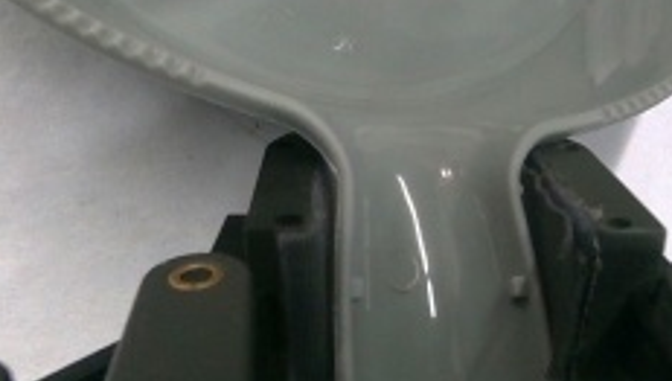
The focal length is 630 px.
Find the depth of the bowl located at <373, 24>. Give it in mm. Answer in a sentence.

Looking through the camera, the bowl located at <373, 24> is about 136 millimetres away.

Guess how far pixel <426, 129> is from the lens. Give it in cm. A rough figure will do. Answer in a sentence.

Pixel <426, 129> sits 11 centimetres from the camera.

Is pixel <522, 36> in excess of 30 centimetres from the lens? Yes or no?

No

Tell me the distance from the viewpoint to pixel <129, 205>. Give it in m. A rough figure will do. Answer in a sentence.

The depth of pixel <129, 205> is 0.12 metres.

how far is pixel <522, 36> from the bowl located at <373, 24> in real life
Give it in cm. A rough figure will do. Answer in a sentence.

The 3D distance between the bowl located at <373, 24> and pixel <522, 36> comes to 4 centimetres.

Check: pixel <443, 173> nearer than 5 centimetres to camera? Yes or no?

No

